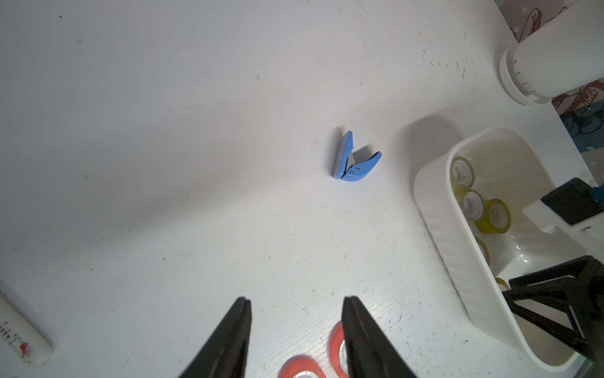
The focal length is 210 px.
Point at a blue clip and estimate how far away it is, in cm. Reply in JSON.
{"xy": [351, 171], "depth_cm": 25.3}
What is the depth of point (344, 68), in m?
0.311
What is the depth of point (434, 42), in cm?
37.2
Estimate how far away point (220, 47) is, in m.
0.269
